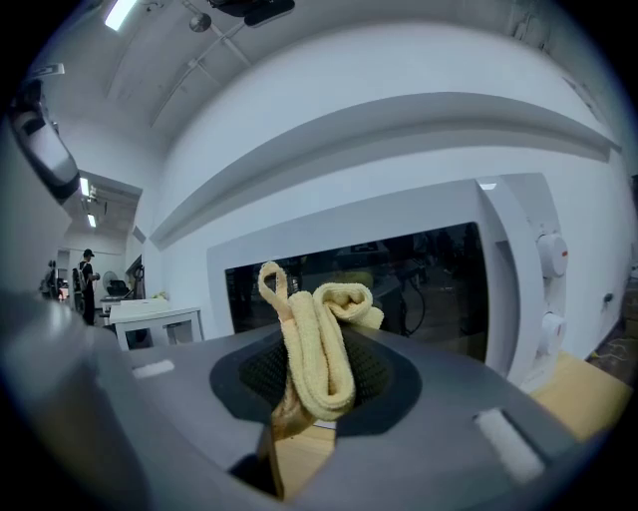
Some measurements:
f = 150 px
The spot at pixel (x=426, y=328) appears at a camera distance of 3.8 in.
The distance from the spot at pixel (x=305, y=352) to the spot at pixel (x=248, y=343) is 1.3 in.
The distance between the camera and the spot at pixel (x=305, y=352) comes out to 3.1 in.
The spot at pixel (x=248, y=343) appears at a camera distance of 2.6 in.
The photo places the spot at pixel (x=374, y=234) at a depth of 4.5 in.
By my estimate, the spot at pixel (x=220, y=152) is 26.7 in from the camera.
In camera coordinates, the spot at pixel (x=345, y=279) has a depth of 4.8 in.
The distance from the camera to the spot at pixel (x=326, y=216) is 5.0 in.
